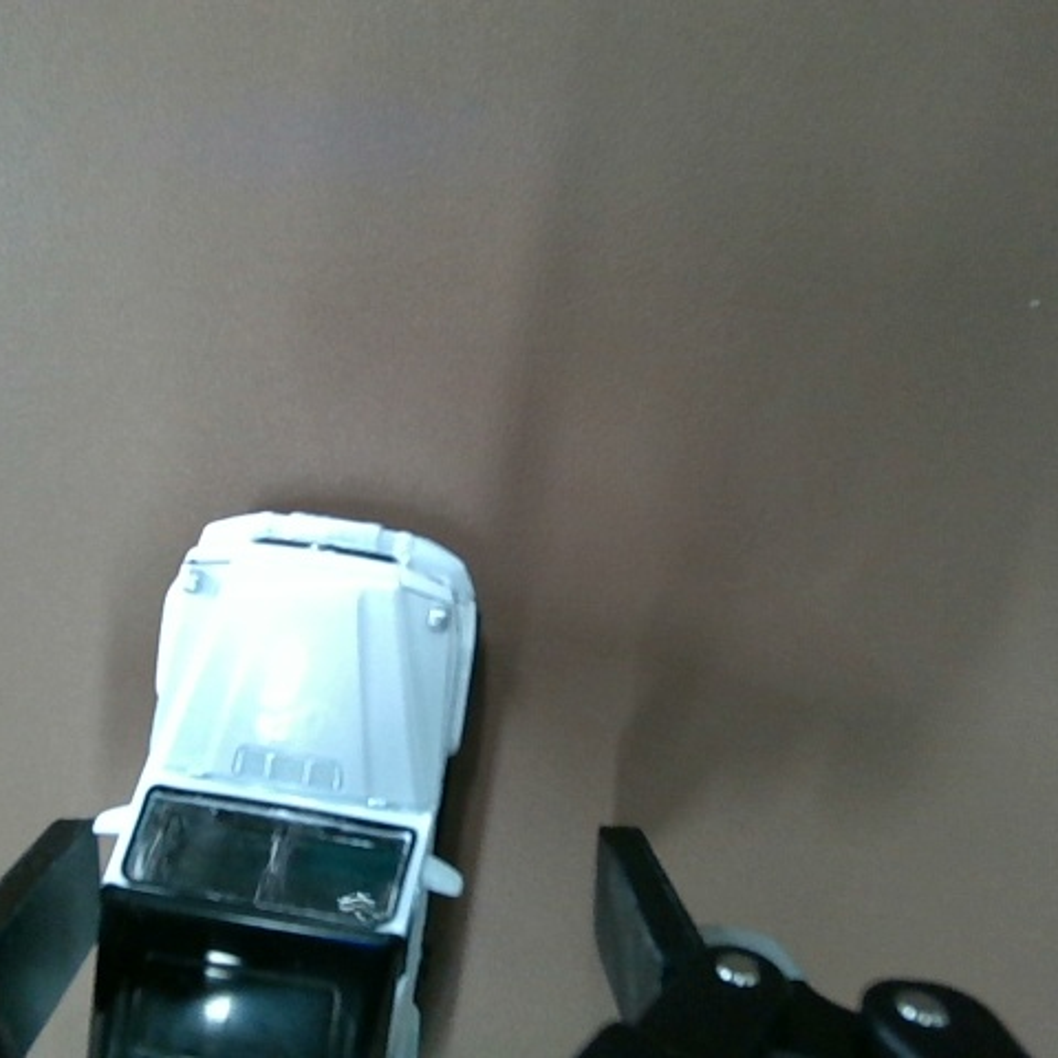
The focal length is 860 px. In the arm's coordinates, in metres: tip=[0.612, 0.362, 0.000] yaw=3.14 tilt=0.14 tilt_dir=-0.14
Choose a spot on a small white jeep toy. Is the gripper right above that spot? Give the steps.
Small white jeep toy: pixel (270, 876)
Where the gripper would land: (354, 843)
Error right in the picture ≈ -0.006 m
Error up in the picture ≈ 0.011 m (measured parallel to the ground, though from here the point appears below the landing spot)
Picture right, in the arm's axes = (cos(yaw), sin(yaw)) = (cos(3.14), sin(3.14)) = (-1.000, 0.002)
Picture up, in the arm's axes = (-sin(yaw), cos(yaw)) = (-0.002, -1.000)
Move = error right * picture right + error up * picture up = -0.006 * (-1.000, 0.002) + 0.011 * (-0.002, -1.000) = (0.006, -0.011) m
Goal = tip + move = (0.612, 0.362) + (0.006, -0.011) = (0.618, 0.351) m
Distance to move = sqrt(0.006^2 + (-0.011)^2) = 0.013 m
Lined up (within 0.02 m)? 0.013 < 0.02, so yes
